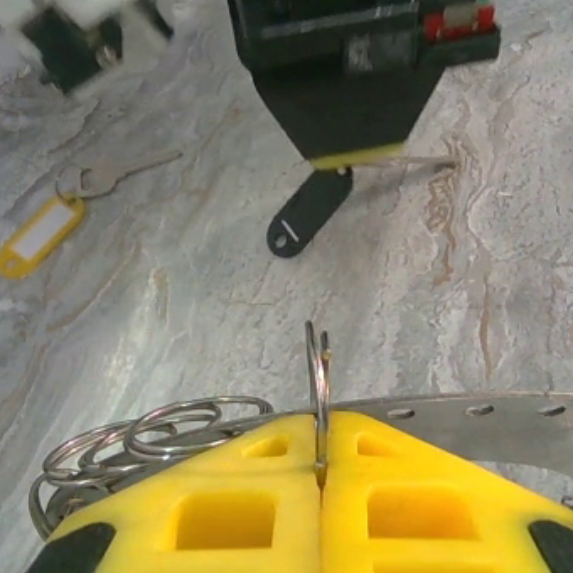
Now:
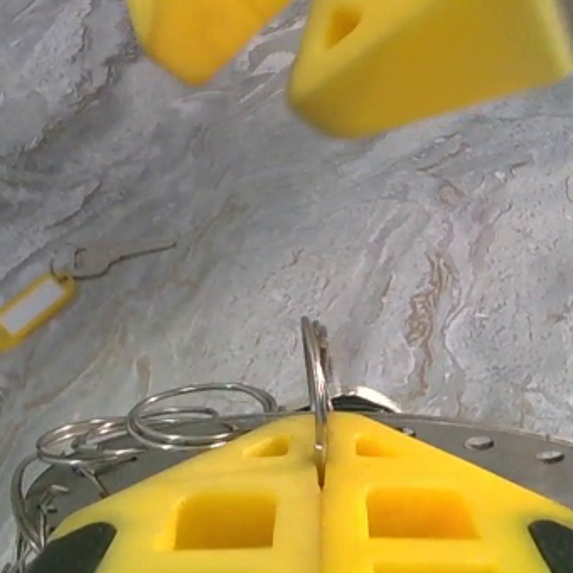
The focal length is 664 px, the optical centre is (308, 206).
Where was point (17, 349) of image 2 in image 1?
[34, 274]
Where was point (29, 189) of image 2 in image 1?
[28, 116]
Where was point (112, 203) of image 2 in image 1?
[113, 120]
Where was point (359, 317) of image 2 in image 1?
[376, 208]
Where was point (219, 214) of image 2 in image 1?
[224, 119]
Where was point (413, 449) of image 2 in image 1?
on the gripper
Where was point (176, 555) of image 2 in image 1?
on the gripper
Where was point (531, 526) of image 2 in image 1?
on the gripper
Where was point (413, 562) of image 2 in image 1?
on the gripper
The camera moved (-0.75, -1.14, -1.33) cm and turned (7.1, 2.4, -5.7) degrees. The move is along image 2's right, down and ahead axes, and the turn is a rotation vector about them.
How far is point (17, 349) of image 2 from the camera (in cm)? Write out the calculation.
In image 1: (34, 274)
Lens distortion: small
Corrected for the turn = (34, 274) rotated by (-7.1, -2.4, 5.7) degrees = (-14, 330)
Disparity in x = -14 − 17 = -31 px
Pixels from centre = -14 − 308 = -322 px
Depth = (focal length × move right − pixels from centre × move ahead) / disparity = (664 × (-0.75) − (-322) × (-1.33)) / (-31) = (-498 − 428.26) / (-31) = -926.26 / (-31) = 29.9 cm
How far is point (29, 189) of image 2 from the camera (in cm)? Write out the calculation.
In image 1: (28, 116)
Lens distortion: small
Corrected for the turn = (28, 116) rotated by (-7.1, -2.4, 5.7) degrees = (5, 169)
Disparity in x = 5 − 29 = -24 px
Pixels from centre = 5 − 308 = -303 px
Depth = (focal length × move right − pixels from centre × move ahead) / disparity = (664 × (-0.75) − (-303) × (-1.33)) / (-24) = (-498 − 402.99) / (-24) = -900.99 / (-24) = 37.5 cm
